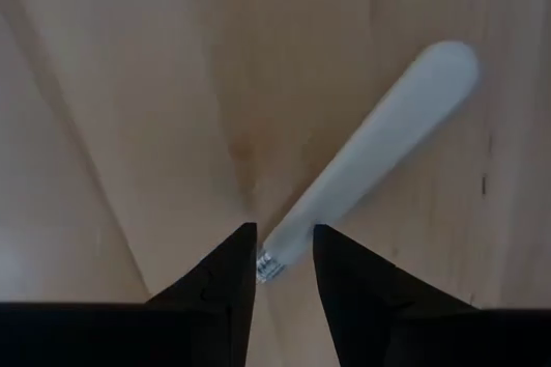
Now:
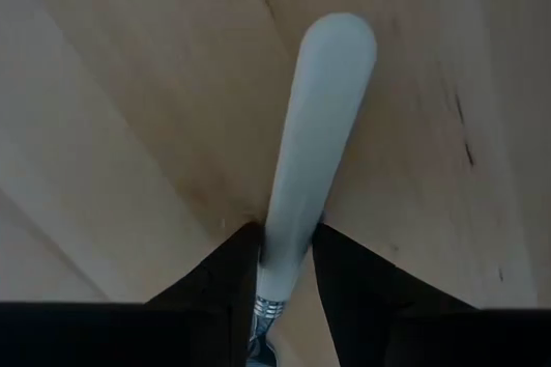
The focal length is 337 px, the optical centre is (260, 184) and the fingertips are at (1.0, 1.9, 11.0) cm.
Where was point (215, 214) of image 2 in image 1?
[255, 177]
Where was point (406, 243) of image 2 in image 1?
[402, 245]
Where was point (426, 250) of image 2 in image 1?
[415, 256]
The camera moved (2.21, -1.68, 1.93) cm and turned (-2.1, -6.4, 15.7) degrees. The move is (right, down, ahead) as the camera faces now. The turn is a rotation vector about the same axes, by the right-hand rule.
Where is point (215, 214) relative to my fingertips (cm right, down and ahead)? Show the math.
In image 1: (255, 177)
Lens distortion: small
Without the rotation = (255, 177) rotated by (2.1, 6.4, -15.7) degrees = (289, 161)
Disparity in x = 289 − 215 = 74 px
Pixels from centre = 289 − 260 = 29 px
Depth = (focal length × move right − pixels from centre × move ahead) ÷ disparity = (337 × 2.21 − 29 × 1.93) ÷ 74 = (744.77 − 55.97) ÷ 74 = 688.8 ÷ 74 = 9.3 cm
Right of the camera = (x − centre x) × depth ÷ focal length = (215 − 260) × 9.3 ÷ 337 = -1.2 cm
Down from the camera = (y − centre y) × depth ÷ focal length = (214 − 184) × 9.3 ÷ 337 = 0.8 cm
Offset = (right, down, depth) − fingertips = (-1.2, 0.8, 9.3) − (1.0, 1.9, 11.0) = (-2.2, -1.1, -1.7) cm
Between the fingers? maybe
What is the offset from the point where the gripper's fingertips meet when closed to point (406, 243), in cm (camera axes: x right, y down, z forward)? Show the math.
In image 1: (402, 245)
Lens distortion: small
Without the rotation = (402, 245) rotated by (2.1, 6.4, -15.7) degrees = (458, 188)
Disparity in y = 188 − 243 = -55 px
Pixels from centre = 188 − 184 = 4 px
Depth = (focal length × move down − pixels from centre × move ahead) ÷ disparity = (337 × (-1.68) − 4 × 1.93) ÷ (-55) = (-566.16 − 7.72) ÷ (-55) = -573.88 ÷ (-55) = 10.4 cm
Right of the camera = (x − centre x) × depth ÷ focal length = (406 − 260) × 10.4 ÷ 337 = 4.5 cm
Down from the camera = (y − centre y) × depth ÷ focal length = (243 − 184) × 10.4 ÷ 337 = 1.8 cm
Offset = (right, down, depth) − fingertips = (4.5, 1.8, 10.4) − (1.0, 1.9, 11.0) = (3.5, -0.1, -0.6) cm
Between the fingers? maybe
